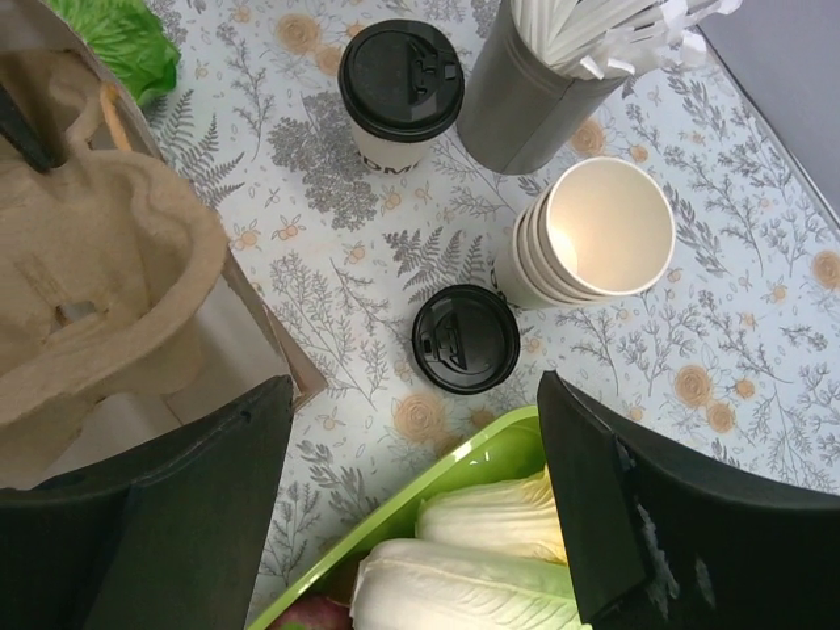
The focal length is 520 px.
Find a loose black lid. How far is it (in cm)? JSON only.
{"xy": [466, 339], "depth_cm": 44.1}
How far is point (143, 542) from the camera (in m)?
0.07
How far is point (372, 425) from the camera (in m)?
0.44
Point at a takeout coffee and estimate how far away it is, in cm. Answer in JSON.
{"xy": [400, 85], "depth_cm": 35.5}
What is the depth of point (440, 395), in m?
0.45
